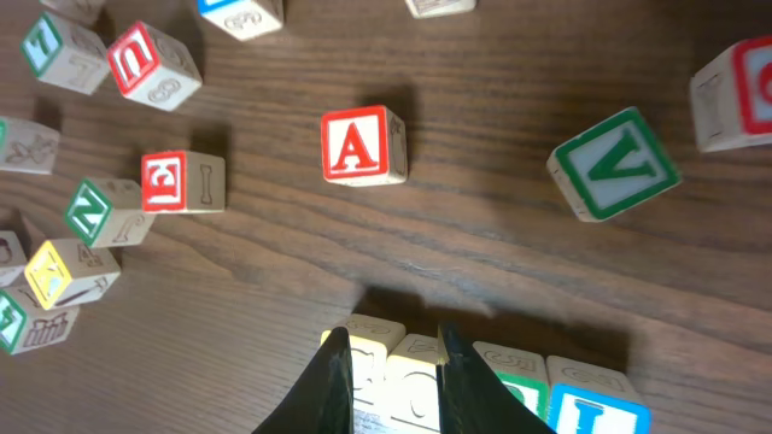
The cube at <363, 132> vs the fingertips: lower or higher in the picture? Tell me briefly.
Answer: The cube at <363, 132> is higher in the picture.
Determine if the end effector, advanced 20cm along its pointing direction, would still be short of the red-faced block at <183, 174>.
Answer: No.
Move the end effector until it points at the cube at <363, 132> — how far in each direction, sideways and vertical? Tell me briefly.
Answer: Adjust 0.8cm left and 3.5cm up.
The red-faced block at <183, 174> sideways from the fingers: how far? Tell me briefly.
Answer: Looks like 9.8cm left.
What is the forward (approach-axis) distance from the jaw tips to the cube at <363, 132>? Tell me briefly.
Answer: Looks like 8.9cm.
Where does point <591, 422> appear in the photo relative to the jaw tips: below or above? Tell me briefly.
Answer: In the photo, point <591, 422> is below the jaw tips.
